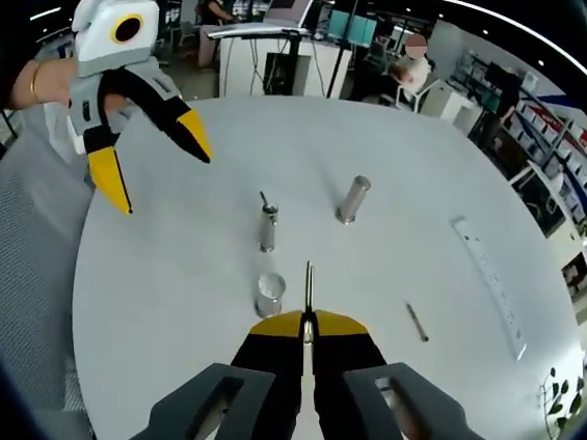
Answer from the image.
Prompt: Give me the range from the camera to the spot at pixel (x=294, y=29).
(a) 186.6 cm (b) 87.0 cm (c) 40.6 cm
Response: c

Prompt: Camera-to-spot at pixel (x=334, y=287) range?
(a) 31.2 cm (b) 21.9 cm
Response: b

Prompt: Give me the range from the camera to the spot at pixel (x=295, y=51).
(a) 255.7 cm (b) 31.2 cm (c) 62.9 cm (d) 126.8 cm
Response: c

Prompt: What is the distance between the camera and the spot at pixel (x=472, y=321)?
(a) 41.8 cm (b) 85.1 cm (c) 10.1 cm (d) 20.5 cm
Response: d

